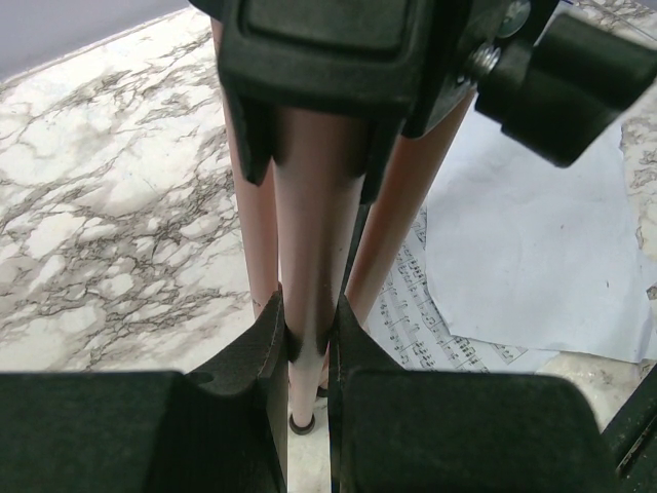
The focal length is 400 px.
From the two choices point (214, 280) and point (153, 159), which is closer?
point (214, 280)

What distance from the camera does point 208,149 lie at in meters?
0.451

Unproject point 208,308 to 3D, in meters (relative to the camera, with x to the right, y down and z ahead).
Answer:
(-0.110, 0.051, 0.360)

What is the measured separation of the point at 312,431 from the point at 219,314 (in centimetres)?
12.8

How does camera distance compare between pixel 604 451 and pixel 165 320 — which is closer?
pixel 604 451

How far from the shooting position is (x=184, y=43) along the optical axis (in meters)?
0.543

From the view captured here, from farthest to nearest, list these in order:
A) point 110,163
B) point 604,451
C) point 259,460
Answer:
point 110,163 → point 259,460 → point 604,451

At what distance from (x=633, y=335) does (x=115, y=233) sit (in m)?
0.491

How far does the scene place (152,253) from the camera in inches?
15.19

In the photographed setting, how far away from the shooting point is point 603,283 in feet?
1.221

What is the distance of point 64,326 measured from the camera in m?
0.350

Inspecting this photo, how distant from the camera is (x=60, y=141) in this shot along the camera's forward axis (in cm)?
45.5

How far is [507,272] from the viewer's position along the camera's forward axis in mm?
377

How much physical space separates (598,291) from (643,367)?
0.071m

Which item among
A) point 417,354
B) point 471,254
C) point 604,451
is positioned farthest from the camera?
point 471,254

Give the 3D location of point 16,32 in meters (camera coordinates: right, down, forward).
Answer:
(-0.388, -0.270, 0.492)

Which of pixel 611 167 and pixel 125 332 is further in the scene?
pixel 611 167

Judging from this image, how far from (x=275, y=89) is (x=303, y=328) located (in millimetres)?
80

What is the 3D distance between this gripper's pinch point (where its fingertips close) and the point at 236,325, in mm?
222

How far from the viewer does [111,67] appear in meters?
0.518

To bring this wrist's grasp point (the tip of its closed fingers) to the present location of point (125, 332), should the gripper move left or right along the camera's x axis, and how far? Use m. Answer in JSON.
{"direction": "left", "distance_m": 0.173}

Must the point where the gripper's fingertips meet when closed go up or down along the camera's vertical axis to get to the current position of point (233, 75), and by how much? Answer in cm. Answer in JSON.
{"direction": "up", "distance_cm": 3.8}

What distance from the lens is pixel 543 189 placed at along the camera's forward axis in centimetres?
42.4

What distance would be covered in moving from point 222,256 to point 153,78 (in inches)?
11.17

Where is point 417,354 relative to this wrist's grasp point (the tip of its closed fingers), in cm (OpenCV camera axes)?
(7.7, 6.6, 18.0)

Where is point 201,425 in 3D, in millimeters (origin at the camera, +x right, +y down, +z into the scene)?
(-15, 21, 47)

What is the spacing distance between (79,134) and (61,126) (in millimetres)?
27
